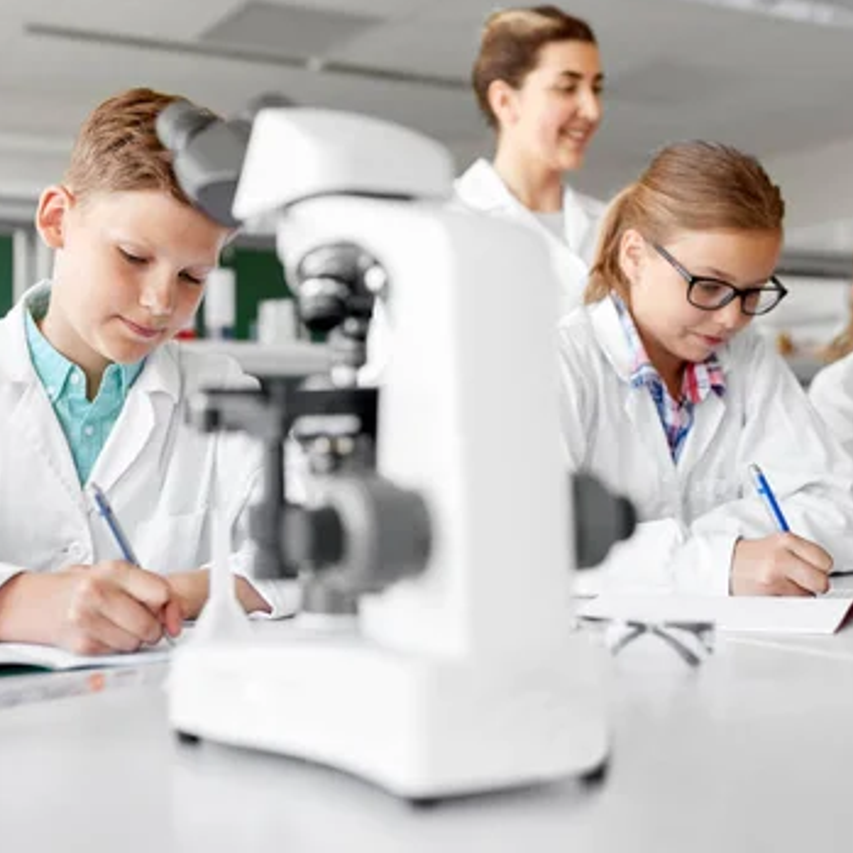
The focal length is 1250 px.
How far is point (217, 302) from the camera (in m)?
3.029
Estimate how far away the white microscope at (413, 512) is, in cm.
53.9
